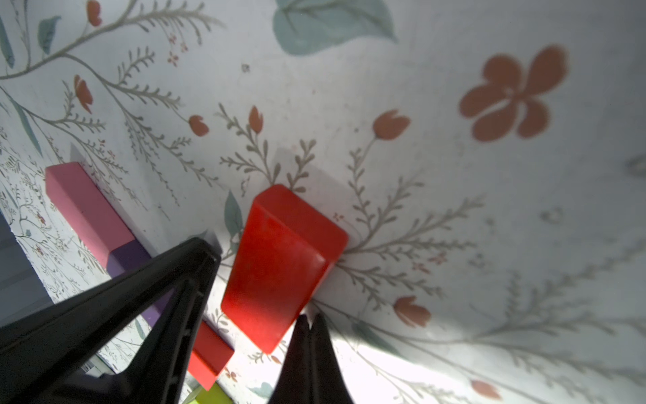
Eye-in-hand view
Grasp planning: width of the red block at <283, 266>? Around 3.0 cm
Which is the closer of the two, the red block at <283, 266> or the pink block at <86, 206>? The red block
